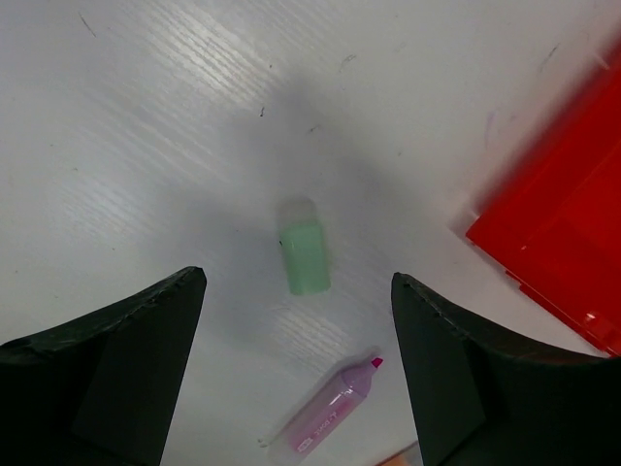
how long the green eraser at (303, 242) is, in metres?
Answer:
about 0.041 m
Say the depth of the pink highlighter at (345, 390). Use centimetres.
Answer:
about 24.8 cm
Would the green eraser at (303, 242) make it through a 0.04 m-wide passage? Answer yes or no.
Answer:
yes
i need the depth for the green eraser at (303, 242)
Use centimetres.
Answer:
about 21.0 cm
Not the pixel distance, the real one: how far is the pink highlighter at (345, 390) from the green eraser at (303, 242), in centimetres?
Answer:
about 10.9 cm
